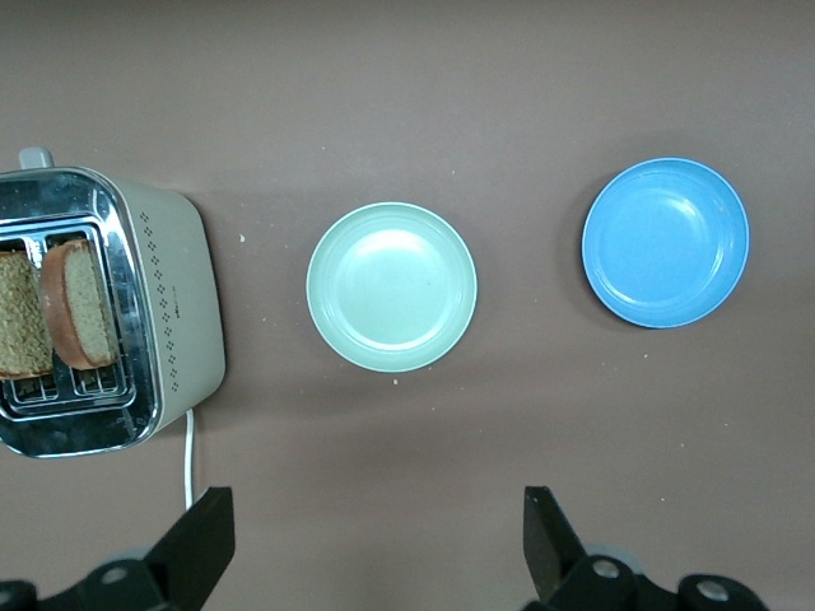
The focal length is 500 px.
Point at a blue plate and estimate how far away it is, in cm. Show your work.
Position in the image: (665, 242)
Opposite edges: (665, 158), (665, 327)
Apparent span = 327 - 158 = 169 px
Real span: about 19.7 cm
Distance from the camera = focal length * real span / apparent span = 500 * 19.7 / 169 = 58.3 cm
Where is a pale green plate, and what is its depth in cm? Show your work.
Position in the image: (391, 287)
Opposite edges: (306, 288), (476, 288)
Apparent span = 476 - 306 = 170 px
Real span: about 19.9 cm
Distance from the camera = focal length * real span / apparent span = 500 * 19.9 / 170 = 58.5 cm
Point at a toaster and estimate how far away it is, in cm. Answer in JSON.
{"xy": [173, 306], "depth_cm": 46.8}
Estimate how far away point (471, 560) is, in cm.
63.9
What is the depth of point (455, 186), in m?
0.582
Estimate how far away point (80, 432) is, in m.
0.430
